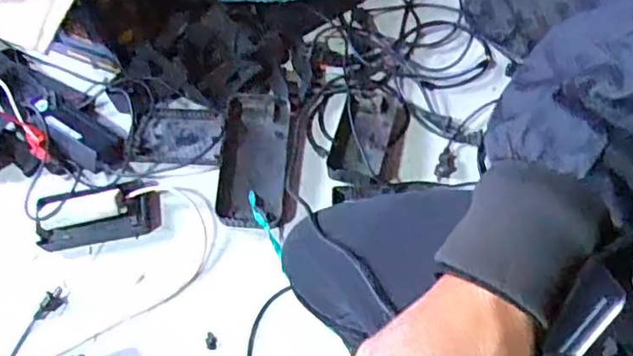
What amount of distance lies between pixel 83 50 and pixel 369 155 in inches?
20.25

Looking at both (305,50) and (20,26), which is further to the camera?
(305,50)

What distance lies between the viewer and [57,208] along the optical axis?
91.4 cm

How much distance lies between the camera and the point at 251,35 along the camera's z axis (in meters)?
1.01

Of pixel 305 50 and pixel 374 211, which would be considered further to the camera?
pixel 305 50

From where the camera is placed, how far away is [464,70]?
102.6 cm

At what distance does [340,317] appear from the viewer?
2.156 ft

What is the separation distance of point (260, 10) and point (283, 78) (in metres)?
0.12

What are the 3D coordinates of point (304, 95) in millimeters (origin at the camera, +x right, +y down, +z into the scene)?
(-20, -135, 1013)

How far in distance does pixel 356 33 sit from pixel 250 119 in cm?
23.2

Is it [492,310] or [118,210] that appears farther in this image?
[118,210]

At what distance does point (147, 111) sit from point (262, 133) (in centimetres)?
18.6

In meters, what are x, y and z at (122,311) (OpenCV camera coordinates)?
(-0.278, 0.191, 0.893)

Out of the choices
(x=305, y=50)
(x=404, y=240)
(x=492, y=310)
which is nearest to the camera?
(x=492, y=310)

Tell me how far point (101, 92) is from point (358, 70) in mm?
416

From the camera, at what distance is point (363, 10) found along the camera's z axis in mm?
1076

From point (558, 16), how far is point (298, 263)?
1.704 ft

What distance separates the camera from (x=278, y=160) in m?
1.00

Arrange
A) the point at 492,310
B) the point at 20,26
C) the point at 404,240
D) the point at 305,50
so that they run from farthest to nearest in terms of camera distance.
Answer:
the point at 305,50 > the point at 20,26 > the point at 404,240 > the point at 492,310

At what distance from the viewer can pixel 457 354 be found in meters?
0.30

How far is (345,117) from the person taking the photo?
3.281 feet

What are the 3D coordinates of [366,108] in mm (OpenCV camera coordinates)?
(80, -113, 1004)

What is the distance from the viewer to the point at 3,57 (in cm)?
101.9
